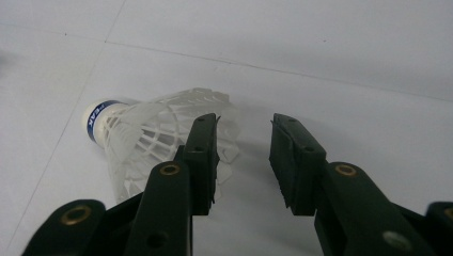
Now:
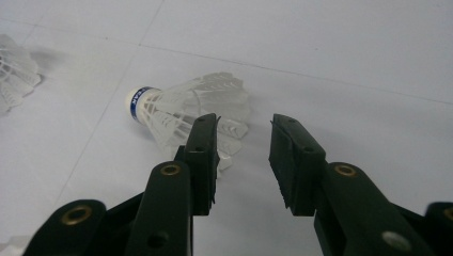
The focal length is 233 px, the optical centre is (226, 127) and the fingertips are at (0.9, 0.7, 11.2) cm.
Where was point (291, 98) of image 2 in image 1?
[292, 104]
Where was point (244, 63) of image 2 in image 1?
[233, 61]
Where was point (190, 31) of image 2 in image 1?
[166, 22]
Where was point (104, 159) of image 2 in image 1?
[65, 189]
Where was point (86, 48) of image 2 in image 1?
[41, 47]
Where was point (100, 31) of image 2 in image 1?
[59, 25]
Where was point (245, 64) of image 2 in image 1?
[234, 63]
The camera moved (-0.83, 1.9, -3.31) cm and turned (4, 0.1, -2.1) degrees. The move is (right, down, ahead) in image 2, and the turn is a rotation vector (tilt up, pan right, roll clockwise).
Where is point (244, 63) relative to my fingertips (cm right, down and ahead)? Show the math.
Same point in image 1: (233, 61)
Lens distortion: small
Corrected for the turn = (233, 61) rotated by (-4, -0.1, 2.1) degrees = (235, 79)
Shift in y = 79 - 63 = 16 px
Pixels from centre = 79 - 127 = -48 px
Depth = (focal length * move down - pixels from centre * move ahead) / shift = (233 * 1.9 - (-48) * (-3.31)) / 16 = (442.7 - 158.88) / 16 = 283.82 / 16 = 17.7 cm
Right of the camera = (x - centre x) * depth / focal length = (244 - 226) * 17.7 / 233 = 1.4 cm
Down from the camera = (y - centre y) * depth / focal length = (63 - 127) * 17.7 / 233 = -4.9 cm
Offset = (right, down, depth) - fingertips = (1.4, -4.9, 17.7) - (0.9, 0.7, 11.2) = (0.5, -5.6, 6.5) cm
Would the fingertips close on that exact spot? no
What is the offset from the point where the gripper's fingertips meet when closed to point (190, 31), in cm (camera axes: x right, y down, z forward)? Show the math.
Same point in image 1: (166, 22)
Lens distortion: small
Corrected for the turn = (166, 22) rotated by (-4, -0.1, 2.1) degrees = (171, 39)
Shift in x = 171 - 190 = -19 px
Pixels from centre = 171 - 226 = -55 px
Depth = (focal length * move right - pixels from centre * move ahead) / shift = (233 * (-0.83) - (-55) * (-3.31)) / (-19) = (-193.39 - 182.05) / (-19) = -375.44 / (-19) = 19.8 cm
Right of the camera = (x - centre x) * depth / focal length = (190 - 226) * 19.8 / 233 = -3.1 cm
Down from the camera = (y - centre y) * depth / focal length = (31 - 127) * 19.8 / 233 = -8.2 cm
Offset = (right, down, depth) - fingertips = (-3.1, -8.2, 19.8) - (0.9, 0.7, 11.2) = (-4.0, -8.9, 8.6) cm
Would the fingertips close on that exact spot? no
